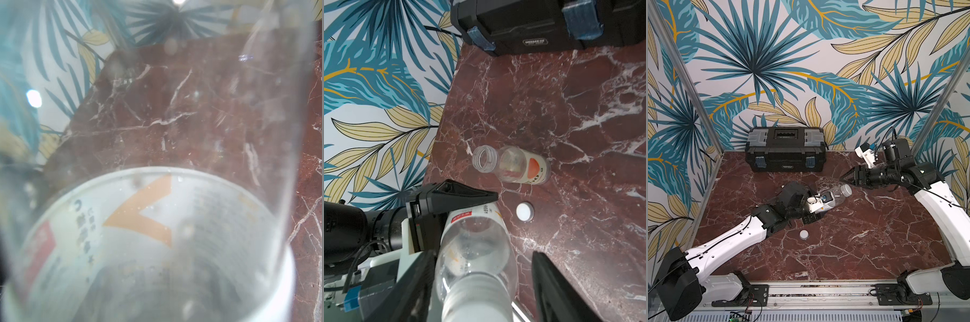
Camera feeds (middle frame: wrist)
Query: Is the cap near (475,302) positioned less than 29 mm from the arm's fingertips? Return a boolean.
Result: true
